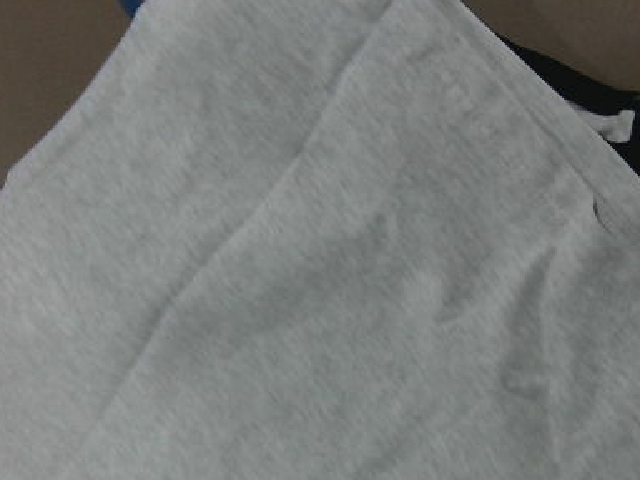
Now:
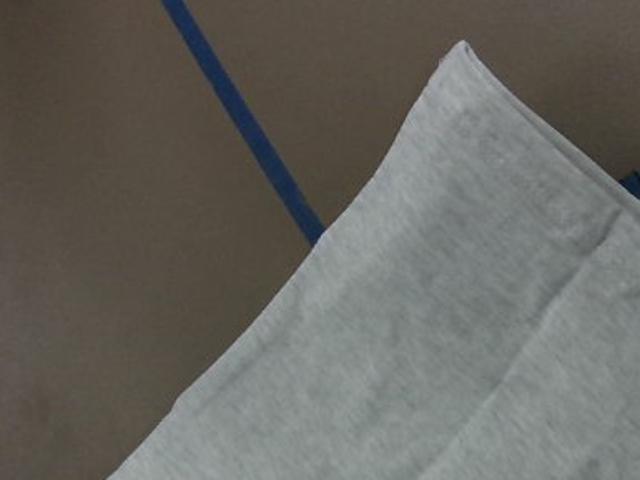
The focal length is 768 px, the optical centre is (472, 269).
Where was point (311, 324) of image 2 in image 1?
[130, 99]
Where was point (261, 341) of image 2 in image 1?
[85, 117]
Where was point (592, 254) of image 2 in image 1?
[380, 19]
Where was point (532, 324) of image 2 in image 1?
[328, 91]
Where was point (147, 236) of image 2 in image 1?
out of view
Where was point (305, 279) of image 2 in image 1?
[123, 55]
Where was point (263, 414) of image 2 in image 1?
[88, 187]
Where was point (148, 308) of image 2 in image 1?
out of view
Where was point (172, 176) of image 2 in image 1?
out of view
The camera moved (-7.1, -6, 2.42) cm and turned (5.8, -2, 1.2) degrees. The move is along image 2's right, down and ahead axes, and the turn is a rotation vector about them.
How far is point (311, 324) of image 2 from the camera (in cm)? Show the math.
In image 1: (130, 99)
Lens distortion: small
Corrected for the turn = (130, 99) rotated by (-5.8, 2, -1.2) degrees = (164, 188)
Shift in x = 164 − 311 = -147 px
Pixels from centre = 164 − 472 = -308 px
Depth = (focal length × move right − pixels from centre × move ahead) / shift = (768 × (-7.1) − (-308) × 2.42) / (-147) = (-5452.8 − (-745.36)) / (-147) = -4707.44 / (-147) = 32.0 cm
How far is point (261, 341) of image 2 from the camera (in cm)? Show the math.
In image 1: (85, 117)
Lens distortion: small
Corrected for the turn = (85, 117) rotated by (-5.8, 2, -1.2) degrees = (121, 206)
Shift in x = 121 − 261 = -140 px
Pixels from centre = 121 − 472 = -351 px
Depth = (focal length × move right − pixels from centre × move ahead) / shift = (768 × (-7.1) − (-351) × 2.42) / (-140) = (-5452.8 − (-849.42)) / (-140) = -4603.38 / (-140) = 32.9 cm
